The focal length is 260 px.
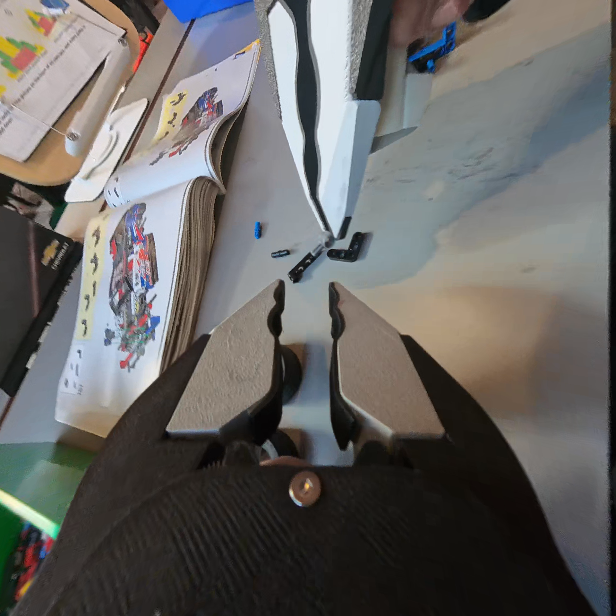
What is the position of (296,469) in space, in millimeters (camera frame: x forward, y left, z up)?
(53, 2, -33)

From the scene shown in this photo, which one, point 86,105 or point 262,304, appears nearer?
point 262,304

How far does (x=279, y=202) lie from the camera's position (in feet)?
0.805

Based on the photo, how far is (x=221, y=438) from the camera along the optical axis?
0.063 meters

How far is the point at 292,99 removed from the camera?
0.126 m

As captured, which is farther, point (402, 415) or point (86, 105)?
point (86, 105)

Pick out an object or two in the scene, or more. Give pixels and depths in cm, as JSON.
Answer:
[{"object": "black beam", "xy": [305, 265], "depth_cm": 20.3}, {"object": "open instruction booklet", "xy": [140, 300], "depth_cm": 25.0}, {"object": "blue pin", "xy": [257, 230], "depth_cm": 24.0}, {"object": "black pin", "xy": [280, 254], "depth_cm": 21.8}, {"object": "blue assembly", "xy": [433, 46], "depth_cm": 20.8}, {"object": "grey pin", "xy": [320, 242], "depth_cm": 20.5}]

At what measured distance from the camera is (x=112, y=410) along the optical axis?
24.7 cm

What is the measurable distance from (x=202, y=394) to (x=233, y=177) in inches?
11.19

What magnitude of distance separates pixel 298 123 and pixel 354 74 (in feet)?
0.146

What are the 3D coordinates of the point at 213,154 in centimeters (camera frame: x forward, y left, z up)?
(29.0, 10.6, 17.2)

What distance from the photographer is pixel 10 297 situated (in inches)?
15.21

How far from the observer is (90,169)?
0.495 m

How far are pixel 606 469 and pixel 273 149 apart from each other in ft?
1.079

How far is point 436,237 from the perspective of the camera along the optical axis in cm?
16.8

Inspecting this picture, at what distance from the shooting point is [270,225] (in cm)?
24.1

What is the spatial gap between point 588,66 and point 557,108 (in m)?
0.031

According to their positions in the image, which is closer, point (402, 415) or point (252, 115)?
point (402, 415)
